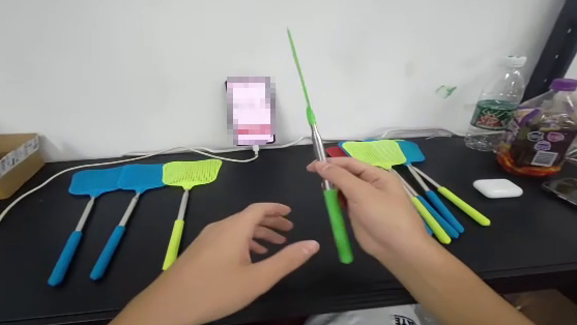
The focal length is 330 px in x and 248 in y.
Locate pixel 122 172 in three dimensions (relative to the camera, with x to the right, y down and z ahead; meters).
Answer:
(-0.298, 0.021, 0.590)

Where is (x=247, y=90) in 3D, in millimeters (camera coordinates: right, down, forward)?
(-72, -169, 564)

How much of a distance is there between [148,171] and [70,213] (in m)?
0.15

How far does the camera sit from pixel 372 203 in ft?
0.92

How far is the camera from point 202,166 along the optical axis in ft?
1.99

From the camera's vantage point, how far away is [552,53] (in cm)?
61.2

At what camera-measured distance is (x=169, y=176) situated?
57.2 centimetres

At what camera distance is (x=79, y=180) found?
567mm

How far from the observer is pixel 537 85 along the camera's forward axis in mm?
657

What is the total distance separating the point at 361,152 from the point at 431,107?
0.22 metres

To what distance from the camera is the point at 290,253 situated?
0.857 ft

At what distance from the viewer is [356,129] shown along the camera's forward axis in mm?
701

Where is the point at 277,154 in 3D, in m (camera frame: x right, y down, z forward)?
(-0.023, -0.025, 0.662)

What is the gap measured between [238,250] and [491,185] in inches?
17.06

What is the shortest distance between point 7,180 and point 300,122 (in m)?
0.54

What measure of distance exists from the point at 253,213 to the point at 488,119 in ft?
1.75

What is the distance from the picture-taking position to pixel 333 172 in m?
0.31

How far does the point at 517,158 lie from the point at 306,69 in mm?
411
